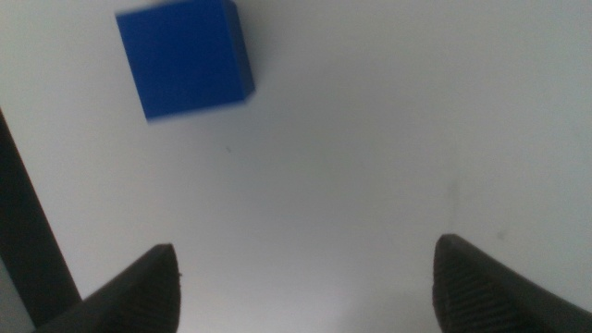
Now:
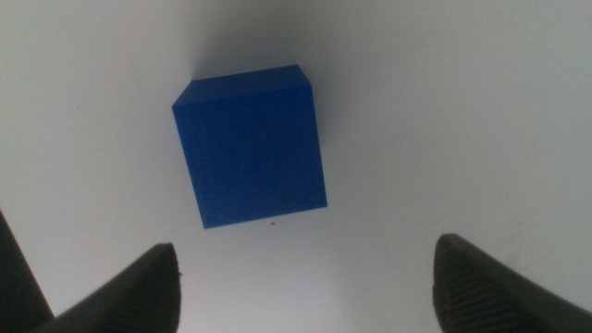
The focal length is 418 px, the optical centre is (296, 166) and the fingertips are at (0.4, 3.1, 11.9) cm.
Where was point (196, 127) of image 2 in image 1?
[134, 31]
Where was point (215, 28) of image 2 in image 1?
out of view
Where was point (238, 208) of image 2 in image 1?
[170, 99]
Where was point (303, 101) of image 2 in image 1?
[222, 12]
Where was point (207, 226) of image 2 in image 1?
[149, 116]
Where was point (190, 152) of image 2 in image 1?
[130, 50]
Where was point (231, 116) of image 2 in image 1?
[160, 21]
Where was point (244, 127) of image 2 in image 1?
[171, 31]
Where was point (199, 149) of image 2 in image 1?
[137, 49]
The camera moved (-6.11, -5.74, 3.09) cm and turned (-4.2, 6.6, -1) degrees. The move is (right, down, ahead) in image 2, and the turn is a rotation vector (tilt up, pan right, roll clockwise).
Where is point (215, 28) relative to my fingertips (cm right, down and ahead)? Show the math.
Same point in image 1: out of view, so can't triangulate
Depth by eye ~ 17.3 cm
Right of the camera = (x - centre x) * depth / focal length = (215 - 296) * 17.3 / 418 = -3.4 cm
Down from the camera = (y - centre y) * depth / focal length = (28 - 166) * 17.3 / 418 = -5.7 cm
From the fingertips = (right, down, depth) - fingertips = (-3.4, -5.7, 17.3) - (0.4, 3.1, 11.9) = (-3.8, -8.8, 5.4) cm
Between the fingers? no
